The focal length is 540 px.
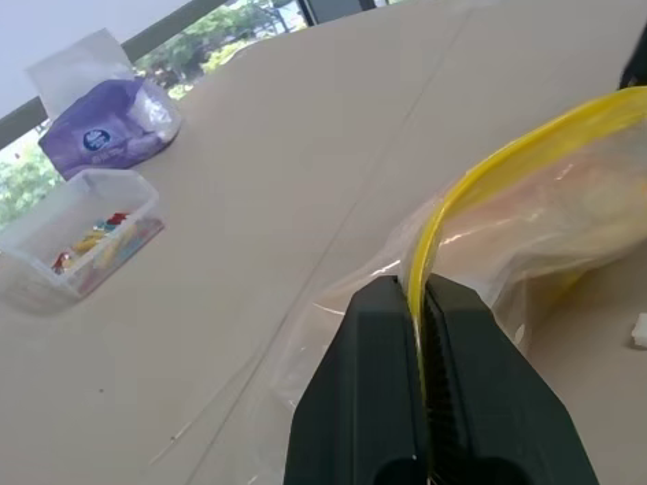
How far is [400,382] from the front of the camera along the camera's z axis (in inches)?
2.63

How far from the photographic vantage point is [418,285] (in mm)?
88

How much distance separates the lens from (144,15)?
0.790 metres

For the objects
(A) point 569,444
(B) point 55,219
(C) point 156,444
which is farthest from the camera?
(B) point 55,219

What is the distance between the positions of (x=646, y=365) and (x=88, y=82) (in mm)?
562

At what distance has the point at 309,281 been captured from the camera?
0.293m

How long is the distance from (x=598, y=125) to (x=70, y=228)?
0.413 metres

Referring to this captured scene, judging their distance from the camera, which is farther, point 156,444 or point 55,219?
point 55,219

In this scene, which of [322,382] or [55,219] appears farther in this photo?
[55,219]

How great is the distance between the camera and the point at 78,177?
0.464m

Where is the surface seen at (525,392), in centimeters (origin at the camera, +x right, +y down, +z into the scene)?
(2.5, 1.9, 6.6)

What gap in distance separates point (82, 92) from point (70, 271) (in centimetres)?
25.8

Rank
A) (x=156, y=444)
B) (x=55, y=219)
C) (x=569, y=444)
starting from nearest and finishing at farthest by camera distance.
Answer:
(x=569, y=444)
(x=156, y=444)
(x=55, y=219)

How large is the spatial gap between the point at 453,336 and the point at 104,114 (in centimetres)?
55.0

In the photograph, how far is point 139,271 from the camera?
0.403 m

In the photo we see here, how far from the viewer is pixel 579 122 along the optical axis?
0.428 feet

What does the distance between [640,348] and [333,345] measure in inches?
5.76

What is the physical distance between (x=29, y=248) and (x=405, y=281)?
1.378ft

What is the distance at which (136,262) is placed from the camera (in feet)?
1.369

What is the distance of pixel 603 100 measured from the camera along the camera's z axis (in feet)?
0.436

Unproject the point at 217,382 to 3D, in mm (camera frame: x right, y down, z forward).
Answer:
(-50, 68, 263)

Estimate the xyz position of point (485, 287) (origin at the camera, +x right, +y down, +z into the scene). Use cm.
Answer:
(4.0, 1.1, 13.2)
